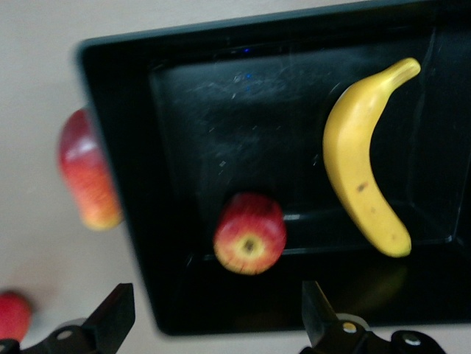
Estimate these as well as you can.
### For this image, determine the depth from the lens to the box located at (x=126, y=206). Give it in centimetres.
About 21.2 centimetres.

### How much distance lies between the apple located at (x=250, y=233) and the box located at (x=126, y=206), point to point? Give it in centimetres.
The distance is about 10.6 centimetres.

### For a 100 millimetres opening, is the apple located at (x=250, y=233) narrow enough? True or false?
True.

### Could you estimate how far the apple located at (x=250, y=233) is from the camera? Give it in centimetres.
25.3 centimetres or so.

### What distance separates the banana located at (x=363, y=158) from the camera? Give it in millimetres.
Depth: 248 millimetres.

